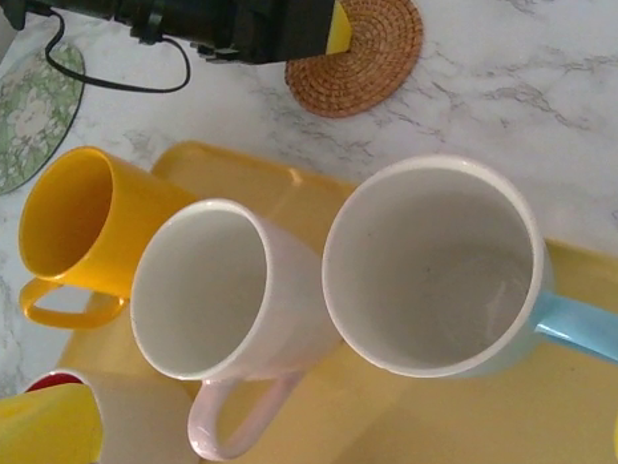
Need depth of the point at (485, 51) from the camera. Report lengths in mm. Answer: 318 millimetres
does the point at (532, 299) sit further than 260 millimetres away from the lens
Reply YES or NO. Answer: NO
Find the distance between the pale blue cup located at (428, 267) and the camera. Report lengths in mm. Answer: 273 millimetres
Is the gap between the camera and the point at (505, 319) smaller than 100 millimetres? Reply YES or NO. Answer: NO
distance from the pale blue cup located at (428, 267) to the point at (209, 96) (mm)? Answer: 255 millimetres
